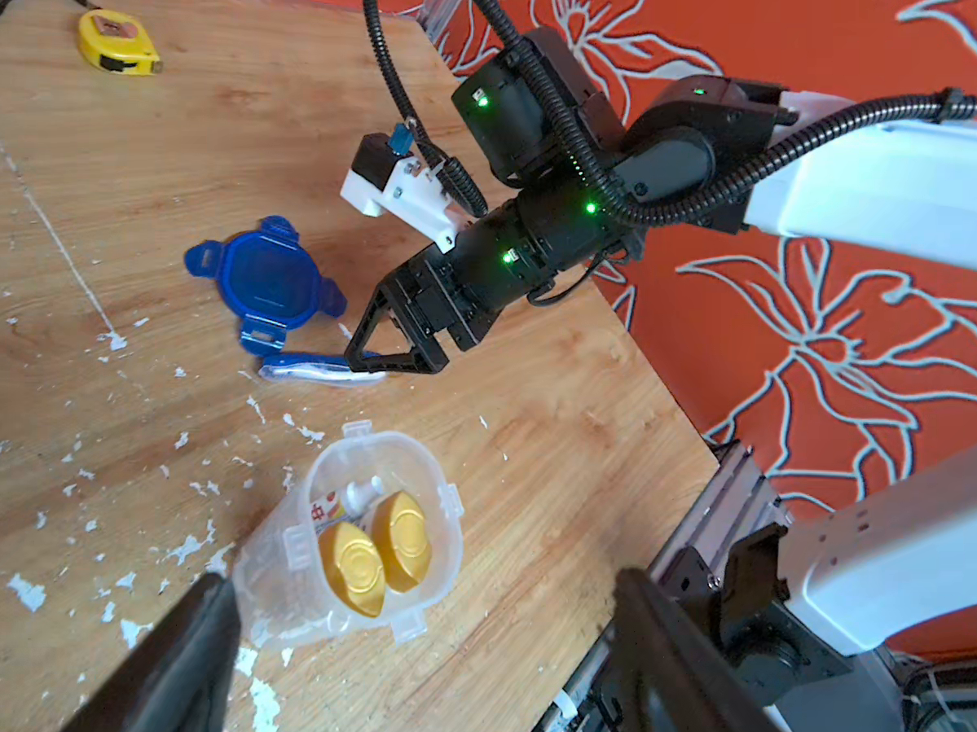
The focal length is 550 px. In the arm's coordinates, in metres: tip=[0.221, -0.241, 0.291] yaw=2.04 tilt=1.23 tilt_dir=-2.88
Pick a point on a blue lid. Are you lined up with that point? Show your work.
Blue lid: pixel (261, 267)
Spot straight below the gripper: (144, 721)
Offset right in the image: about 0.001 m
Offset up in the image: about 0.280 m
Image right, in the arm's axes = (cos(yaw), sin(yaw)) = (cos(2.04), sin(2.04)) = (-0.452, 0.892)
Image up, in the arm's axes = (-sin(yaw), cos(yaw)) = (-0.892, -0.452)
Move = offset right * image right + offset up * image up = 0.001 * (-0.452, 0.892) + 0.280 * (-0.892, -0.452) = (-0.250, -0.126) m
New position = tip + move = (0.221, -0.241) + (-0.250, -0.126) = (-0.029, -0.367) m
Length of the move = sqrt((-0.250)^2 + (-0.126)^2) = 0.280 m
Lined up (within 0.02 m)? 0.280 >= 0.02, so no
